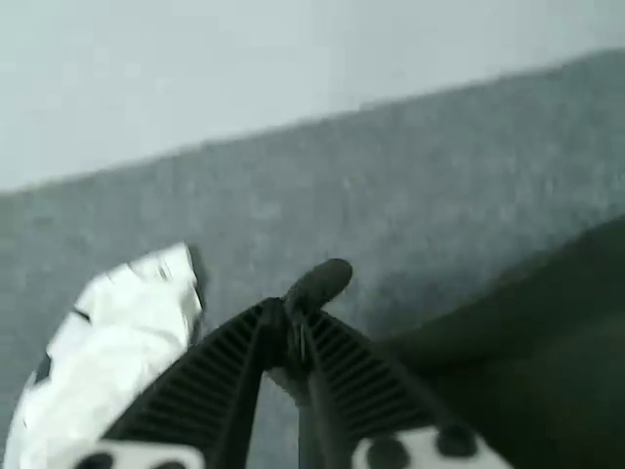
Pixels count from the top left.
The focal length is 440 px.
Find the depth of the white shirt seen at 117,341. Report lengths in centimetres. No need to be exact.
33

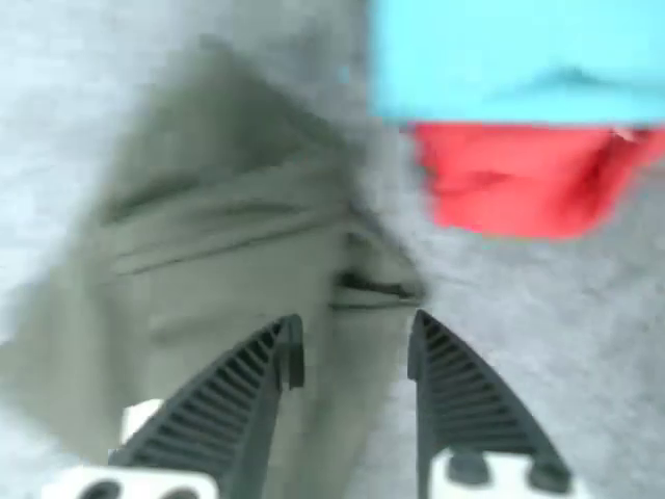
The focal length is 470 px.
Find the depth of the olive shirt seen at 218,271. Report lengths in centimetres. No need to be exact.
21

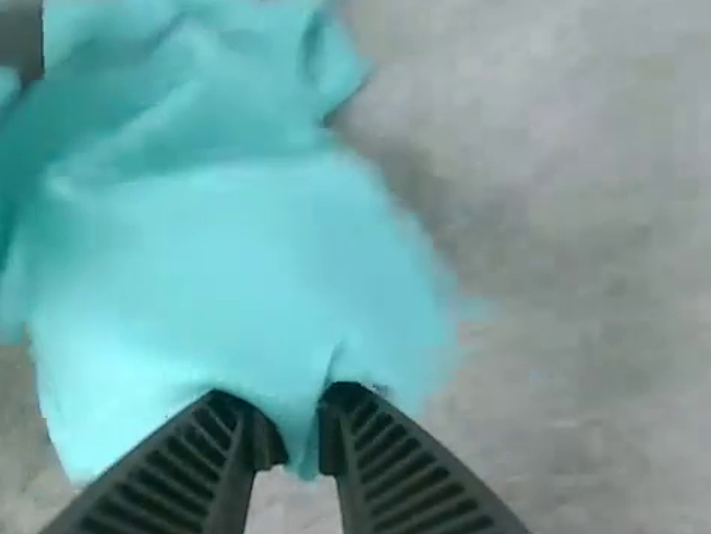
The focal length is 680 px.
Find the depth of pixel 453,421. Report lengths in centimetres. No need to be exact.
27

